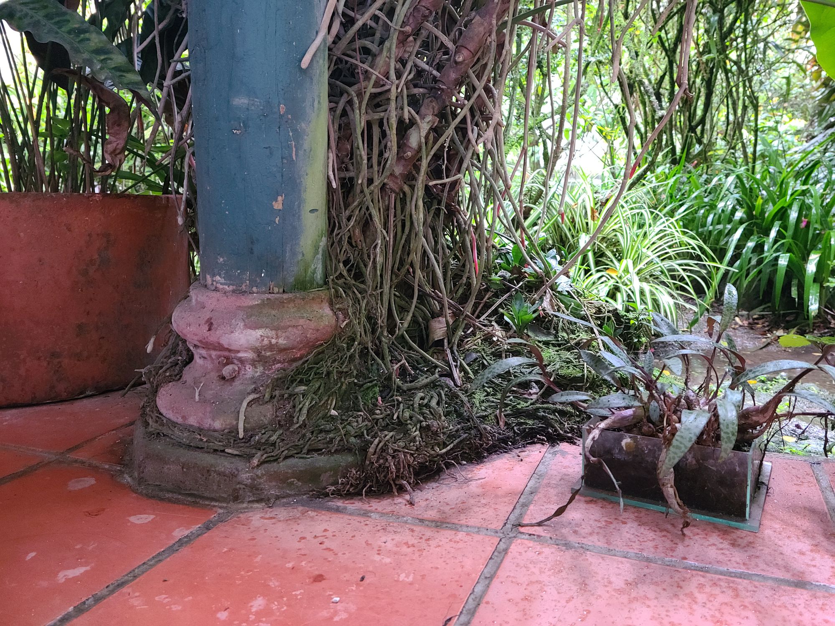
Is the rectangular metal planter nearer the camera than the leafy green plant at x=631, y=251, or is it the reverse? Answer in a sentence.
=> It's the rectangular metal planter.
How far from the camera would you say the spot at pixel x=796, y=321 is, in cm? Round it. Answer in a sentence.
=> Its depth is about 231 centimetres.
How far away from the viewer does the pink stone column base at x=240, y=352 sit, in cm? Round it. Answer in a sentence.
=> The depth is 120 centimetres.
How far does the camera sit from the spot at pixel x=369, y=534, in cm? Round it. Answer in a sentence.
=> It's roughly 108 centimetres from the lens.
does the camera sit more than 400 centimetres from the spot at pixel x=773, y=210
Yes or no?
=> no
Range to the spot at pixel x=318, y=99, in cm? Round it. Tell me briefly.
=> Looks like 120 centimetres.
